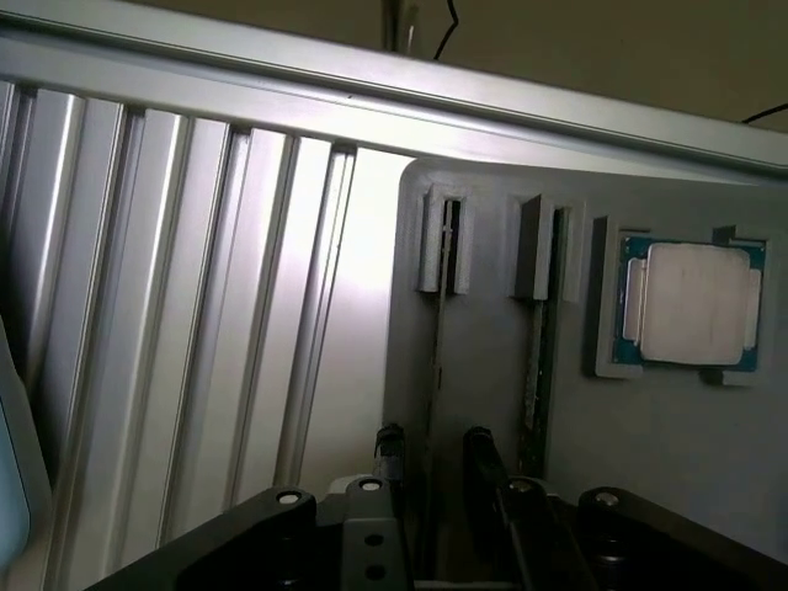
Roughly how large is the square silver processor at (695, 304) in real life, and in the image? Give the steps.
Real size ≈ 4.8 cm
Edges: (626, 299), (758, 309)
Size in the image = sqrt((758 - 626)^2 + (309 - 299)^2) = 132 px
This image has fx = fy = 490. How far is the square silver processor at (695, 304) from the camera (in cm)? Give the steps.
Distance = focal length * real size / size in the image = 490 * 4.8 / 132 = 17.8 cm
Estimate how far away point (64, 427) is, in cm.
18.3
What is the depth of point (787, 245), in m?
0.180
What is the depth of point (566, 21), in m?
0.993
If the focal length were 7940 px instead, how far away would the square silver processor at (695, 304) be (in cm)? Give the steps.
Distance = focal length * real size / size in the image = 7940 * 4.8 / 132 = 288.7 cm
